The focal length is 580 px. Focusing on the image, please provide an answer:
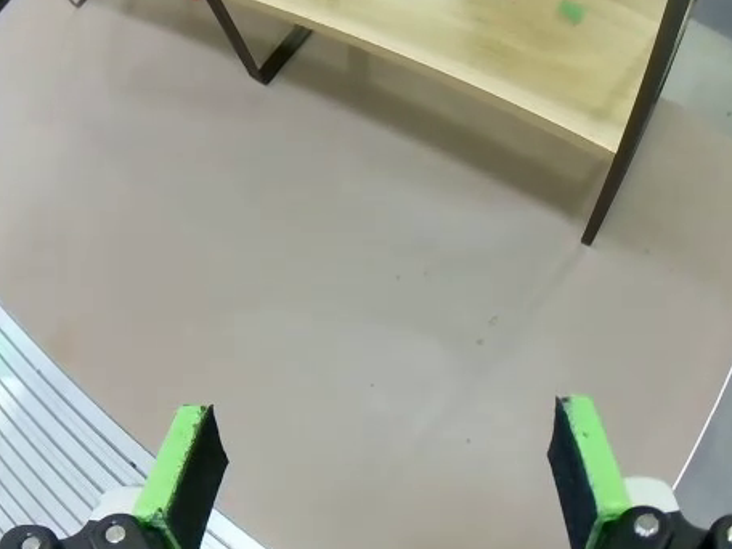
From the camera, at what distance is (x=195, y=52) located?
2.227 feet

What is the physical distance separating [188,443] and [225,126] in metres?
0.564

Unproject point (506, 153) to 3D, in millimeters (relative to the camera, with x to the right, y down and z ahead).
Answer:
(141, -121, 559)

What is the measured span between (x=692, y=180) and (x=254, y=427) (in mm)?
494

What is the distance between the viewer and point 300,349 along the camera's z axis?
0.536 m

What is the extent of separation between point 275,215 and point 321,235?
0.183ft

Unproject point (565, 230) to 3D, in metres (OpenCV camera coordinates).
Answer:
(0.189, -0.042, 0.525)

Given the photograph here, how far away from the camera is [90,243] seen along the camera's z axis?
0.617m

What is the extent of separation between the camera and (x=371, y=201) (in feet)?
1.865

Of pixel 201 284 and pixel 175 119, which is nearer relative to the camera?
pixel 201 284

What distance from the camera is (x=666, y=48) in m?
0.258

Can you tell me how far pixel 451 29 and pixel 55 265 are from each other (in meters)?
0.510

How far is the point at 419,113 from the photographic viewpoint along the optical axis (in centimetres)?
59.1

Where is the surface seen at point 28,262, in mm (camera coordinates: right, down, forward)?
(-415, -14, 628)

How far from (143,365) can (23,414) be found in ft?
1.094

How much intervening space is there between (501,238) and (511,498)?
0.237m

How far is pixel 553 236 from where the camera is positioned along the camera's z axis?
52.5cm

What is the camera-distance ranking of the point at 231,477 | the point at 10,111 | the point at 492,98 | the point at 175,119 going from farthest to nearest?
the point at 10,111, the point at 175,119, the point at 231,477, the point at 492,98

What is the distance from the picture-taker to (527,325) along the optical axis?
504 millimetres

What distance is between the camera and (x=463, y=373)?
502 millimetres

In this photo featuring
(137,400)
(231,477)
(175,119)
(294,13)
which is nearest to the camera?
(294,13)

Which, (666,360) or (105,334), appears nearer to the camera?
(666,360)
